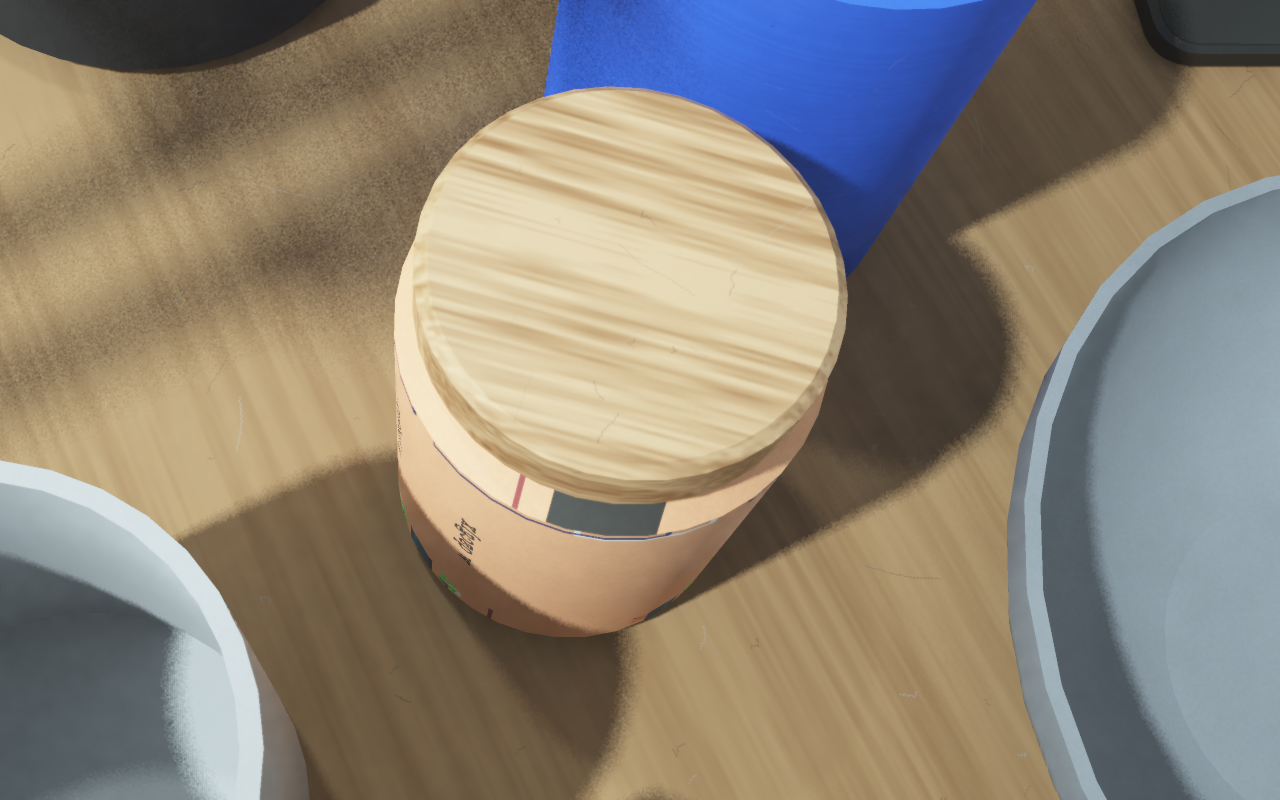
farther object (point 989,378 | point 19,500):
point 989,378
farther object (point 188,622 | point 191,588):
point 188,622
farther object (point 768,241 | point 1205,659):
point 1205,659
range to the jar near 606,353:
18.2 cm
depth to point 48,499:
18.0 cm
real distance the jar near 606,353 to point 19,500:
8.5 cm
